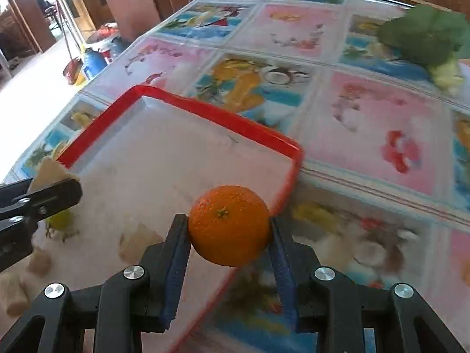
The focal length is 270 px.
If you counted objects on each side of the photo's vertical midline, which side's count, right or left, would leave out the tray seen at (163, 148)?
right
To push the tray seen at (163, 148) off the farther of the photo's left and right edges, which side of it do I poke, left or right?
left
